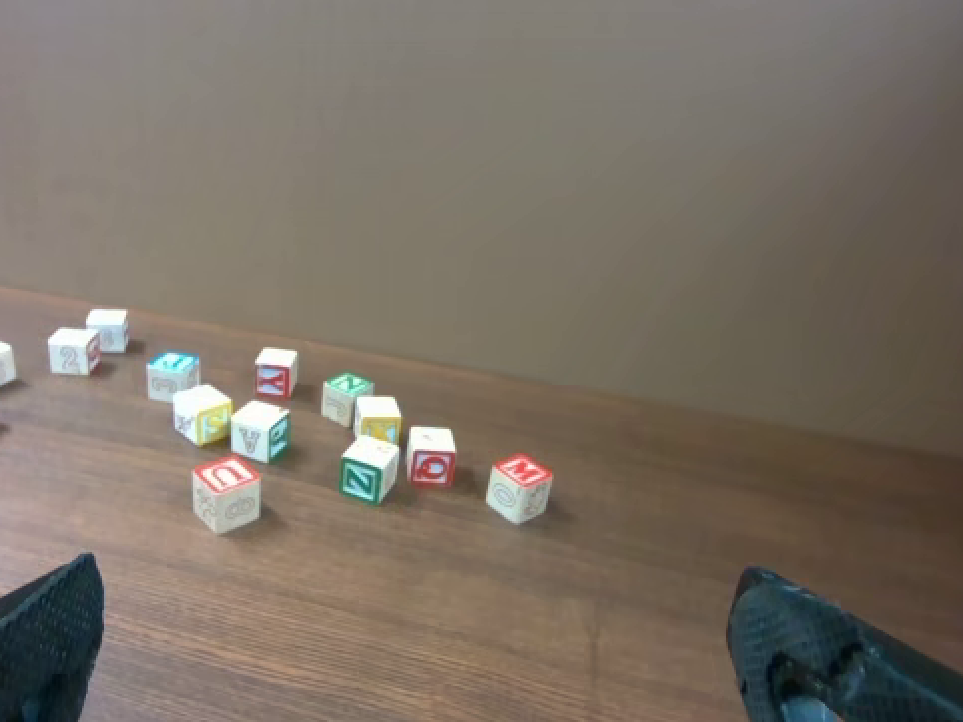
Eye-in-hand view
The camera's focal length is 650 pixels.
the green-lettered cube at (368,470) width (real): 1.4 inches
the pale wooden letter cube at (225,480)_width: 1.5 inches
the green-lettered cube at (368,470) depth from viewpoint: 16.6 inches
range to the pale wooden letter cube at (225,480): 15.0 inches
